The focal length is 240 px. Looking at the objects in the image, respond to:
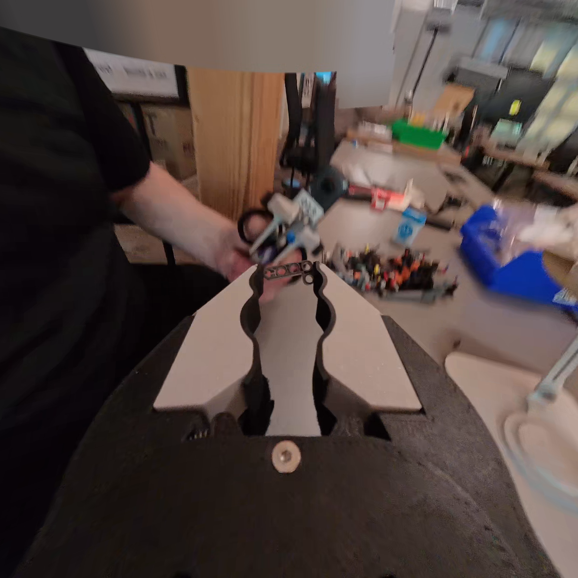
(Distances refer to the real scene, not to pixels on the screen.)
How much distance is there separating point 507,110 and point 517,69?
62.0 centimetres

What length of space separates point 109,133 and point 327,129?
1.013 metres

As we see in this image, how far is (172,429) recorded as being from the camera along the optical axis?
57mm

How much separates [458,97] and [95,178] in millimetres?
2384

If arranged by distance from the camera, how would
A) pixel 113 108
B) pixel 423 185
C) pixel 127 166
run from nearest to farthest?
pixel 113 108 → pixel 127 166 → pixel 423 185

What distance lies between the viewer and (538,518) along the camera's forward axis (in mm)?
220

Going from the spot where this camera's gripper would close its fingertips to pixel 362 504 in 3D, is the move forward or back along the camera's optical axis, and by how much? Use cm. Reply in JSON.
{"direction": "back", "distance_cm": 10.9}

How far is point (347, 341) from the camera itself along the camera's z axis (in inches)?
3.22

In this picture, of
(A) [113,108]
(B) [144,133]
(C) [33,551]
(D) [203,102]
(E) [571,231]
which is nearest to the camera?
(C) [33,551]

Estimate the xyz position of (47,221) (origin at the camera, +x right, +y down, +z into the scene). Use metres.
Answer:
(-0.193, -0.054, 0.193)

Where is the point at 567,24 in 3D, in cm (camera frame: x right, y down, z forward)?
(474.8, -451.2, 414.2)

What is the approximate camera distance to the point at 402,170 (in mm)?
1204

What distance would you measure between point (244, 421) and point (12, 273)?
21.9cm

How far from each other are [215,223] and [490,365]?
17.76 inches

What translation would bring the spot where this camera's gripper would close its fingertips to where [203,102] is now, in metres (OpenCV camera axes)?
(-0.199, -0.415, 0.406)

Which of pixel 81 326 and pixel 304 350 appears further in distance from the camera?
pixel 304 350

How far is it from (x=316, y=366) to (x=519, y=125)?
747.3 cm

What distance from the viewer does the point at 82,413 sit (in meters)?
0.216

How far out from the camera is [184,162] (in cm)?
253.1

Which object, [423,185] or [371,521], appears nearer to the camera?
[371,521]

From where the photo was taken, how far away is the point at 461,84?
1352 mm

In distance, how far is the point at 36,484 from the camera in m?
0.197

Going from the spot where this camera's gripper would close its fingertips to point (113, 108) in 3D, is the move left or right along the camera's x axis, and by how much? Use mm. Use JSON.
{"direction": "left", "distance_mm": 217}

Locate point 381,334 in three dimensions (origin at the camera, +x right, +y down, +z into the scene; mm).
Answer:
(32, 16, 85)

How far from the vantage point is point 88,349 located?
0.714 feet

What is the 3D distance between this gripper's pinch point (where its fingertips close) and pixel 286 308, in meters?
0.224

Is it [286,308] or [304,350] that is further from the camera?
[286,308]
